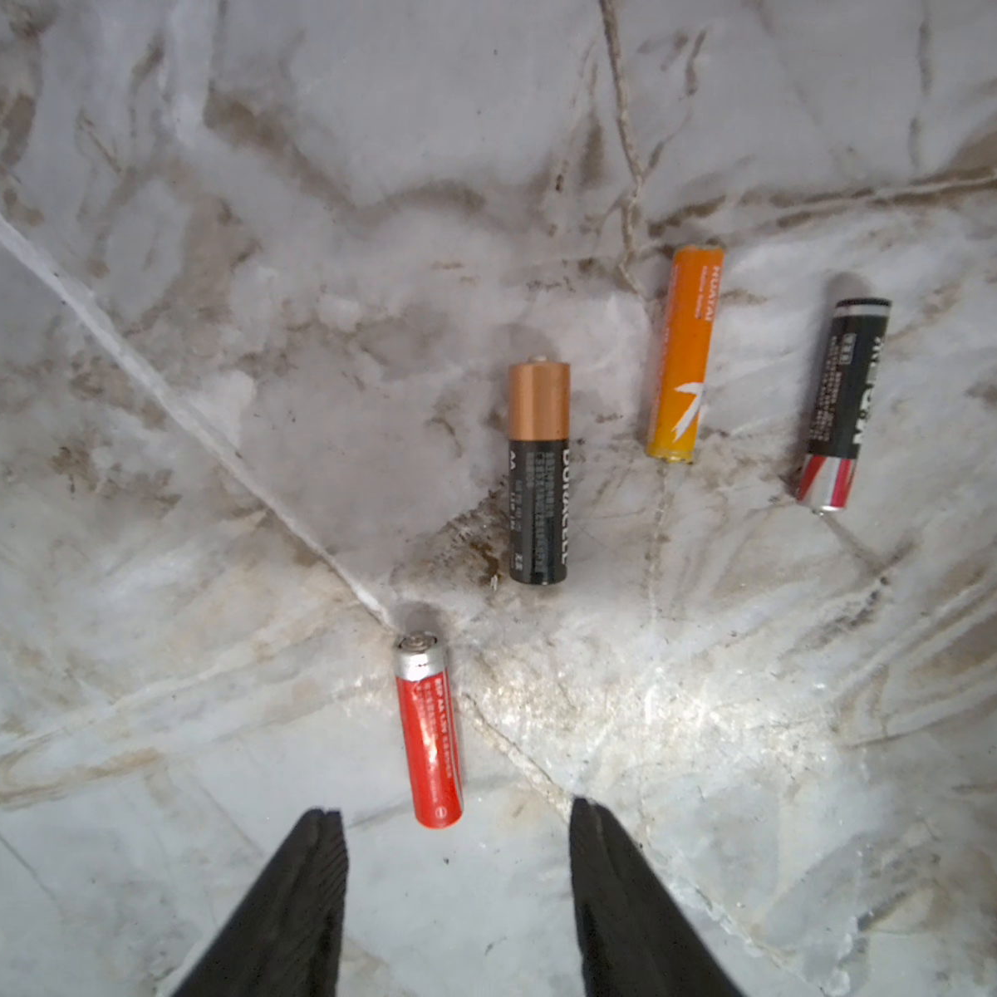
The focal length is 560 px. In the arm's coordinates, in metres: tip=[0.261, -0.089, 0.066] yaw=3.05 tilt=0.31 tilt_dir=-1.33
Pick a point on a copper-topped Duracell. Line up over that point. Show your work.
Copper-topped Duracell: at (538, 382)
Where the gripper would land: (483, 675)
Offset right in the picture ≈ 0.012 m
Offset up in the picture ≈ 0.072 m
Picture right, in the arm's axes = (cos(yaw), sin(yaw)) = (cos(3.05), sin(3.05)) = (-0.996, 0.091)
Picture up, in the arm's axes = (-sin(yaw), cos(yaw)) = (-0.091, -0.996)
Move = offset right × picture right + offset up × picture up = 0.012 × (-0.996, 0.091) + 0.072 × (-0.091, -0.996) = (-0.019, -0.071) m
New position = tip + move = (0.261, -0.089) + (-0.019, -0.071) = (0.242, -0.160) m
Length of the move = √((-0.019)² + (-0.071)²) = 0.073 m
Lined up before moving (within 0.02 m)? 0.073 ≥ 0.02, so no
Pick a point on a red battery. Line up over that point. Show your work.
Red battery: at (416, 655)
Where the gripper would land: (483, 675)
Offset right in the picture ≈ -0.018 m
Offset up in the picture ≈ 0.008 m
Picture right, in the arm's axes = (cos(yaw), sin(yaw)) = (cos(3.05), sin(3.05)) = (-0.996, 0.091)
Picture up, in the arm's axes = (-sin(yaw), cos(yaw)) = (-0.091, -0.996)
Move = offset right × picture right + offset up × picture up = -0.018 × (-0.996, 0.091) + 0.008 × (-0.091, -0.996) = (0.017, -0.010) m
New position = tip + move = (0.261, -0.089) + (0.017, -0.010) = (0.278, -0.099) m
Length of the move = √(0.017² + (-0.010)²) = 0.01972 m
Lined up before moving (within 0.02 m)? 0.01972 < 0.02, so yes
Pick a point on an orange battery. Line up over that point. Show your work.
Orange battery: at (699, 261)
Where the gripper would land: (483, 675)
Offset right in the picture ≈ 0.046 m
Offset up in the picture ≈ 0.096 m
Picture right, in the arm's axes = (cos(yaw), sin(yaw)) = (cos(3.05), sin(3.05)) = (-0.996, 0.091)
Picture up, in the arm's axes = (-sin(yaw), cos(yaw)) = (-0.091, -0.996)
Move = offset right × picture right + offset up × picture up = 0.046 × (-0.996, 0.091) + 0.096 × (-0.091, -0.996) = (-0.055, -0.091) m
New position = tip + move = (0.261, -0.089) + (-0.055, -0.091) = (0.206, -0.180) m
Length of the move = √((-0.055)² + (-0.091)²) = 0.106 m
Lined up before moving (within 0.02 m)? 0.106 ≥ 0.02, so no
